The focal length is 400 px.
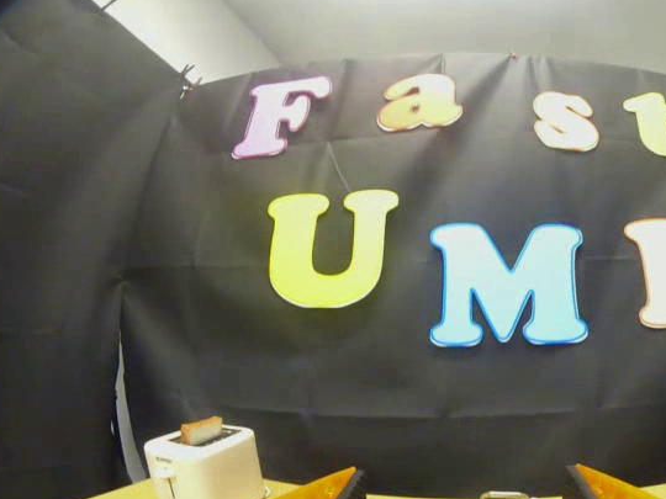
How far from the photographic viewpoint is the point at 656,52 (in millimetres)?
1063

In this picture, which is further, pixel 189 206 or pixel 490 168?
pixel 189 206

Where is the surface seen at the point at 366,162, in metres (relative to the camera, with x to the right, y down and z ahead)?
(0.074, -0.253, 1.005)

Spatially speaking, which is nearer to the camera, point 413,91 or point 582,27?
point 413,91

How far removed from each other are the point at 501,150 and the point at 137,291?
43.90 inches

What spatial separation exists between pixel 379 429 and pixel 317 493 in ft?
2.305

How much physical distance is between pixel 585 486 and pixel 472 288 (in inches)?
27.63

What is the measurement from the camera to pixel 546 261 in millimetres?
722

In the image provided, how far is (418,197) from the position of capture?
2.958ft

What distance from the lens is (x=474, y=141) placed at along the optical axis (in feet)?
3.001

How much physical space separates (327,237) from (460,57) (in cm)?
76.1

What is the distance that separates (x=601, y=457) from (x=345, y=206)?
84.2cm

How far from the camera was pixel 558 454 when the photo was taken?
0.572 m

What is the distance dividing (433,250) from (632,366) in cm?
49.3

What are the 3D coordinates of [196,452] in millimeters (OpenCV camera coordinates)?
(-231, 324, 515)

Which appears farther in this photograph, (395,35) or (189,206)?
(395,35)

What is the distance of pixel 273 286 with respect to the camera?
958mm

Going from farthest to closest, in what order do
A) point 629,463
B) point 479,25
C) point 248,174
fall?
point 479,25 > point 248,174 > point 629,463

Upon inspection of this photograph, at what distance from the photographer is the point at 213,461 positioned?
540 mm

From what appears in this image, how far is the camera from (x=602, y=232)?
703 millimetres

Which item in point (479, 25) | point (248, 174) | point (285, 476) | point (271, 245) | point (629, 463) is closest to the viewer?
point (629, 463)

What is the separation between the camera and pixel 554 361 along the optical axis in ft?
2.115

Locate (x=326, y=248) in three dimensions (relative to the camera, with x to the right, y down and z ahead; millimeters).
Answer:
(-16, -4, 939)
